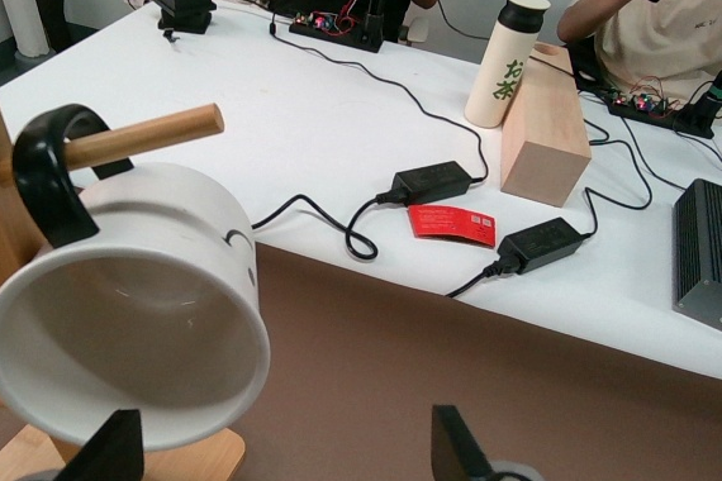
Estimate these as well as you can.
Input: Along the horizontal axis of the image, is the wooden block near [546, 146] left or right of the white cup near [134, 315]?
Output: right
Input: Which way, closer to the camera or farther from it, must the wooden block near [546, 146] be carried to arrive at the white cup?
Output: closer
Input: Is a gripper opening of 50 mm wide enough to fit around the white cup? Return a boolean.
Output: False
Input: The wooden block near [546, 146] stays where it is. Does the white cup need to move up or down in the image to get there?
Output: up
